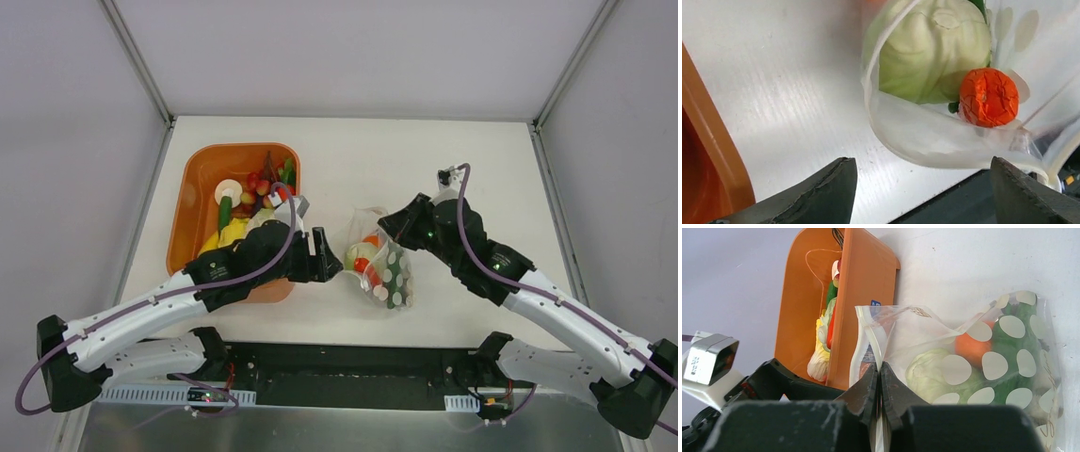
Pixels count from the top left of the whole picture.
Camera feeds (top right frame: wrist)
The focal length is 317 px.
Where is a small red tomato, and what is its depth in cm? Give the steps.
Pixel: (987, 97)
Endpoints: (959, 95), (1019, 100)
Size in the image = √((1019 - 959)² + (100 - 95)²) = 60 px
Physical size ≈ 3.7 cm
Depth = focal length · physical size / size in the image = 317 · 3.7 / 60 = 19.5 cm
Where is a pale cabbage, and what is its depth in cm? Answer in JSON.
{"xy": [934, 45], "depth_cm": 20.5}
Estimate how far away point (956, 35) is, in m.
0.207
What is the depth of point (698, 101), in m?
0.112
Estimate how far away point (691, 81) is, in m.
0.112
